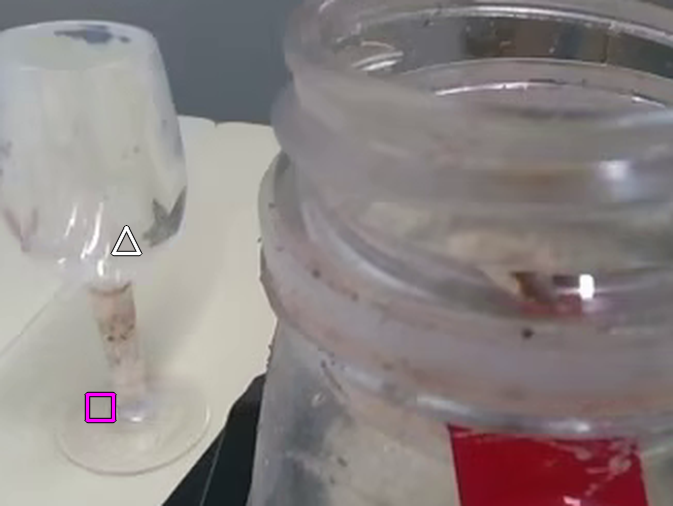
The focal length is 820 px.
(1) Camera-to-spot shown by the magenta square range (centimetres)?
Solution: about 39.3 centimetres
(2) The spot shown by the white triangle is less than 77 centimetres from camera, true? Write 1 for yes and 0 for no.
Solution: 1
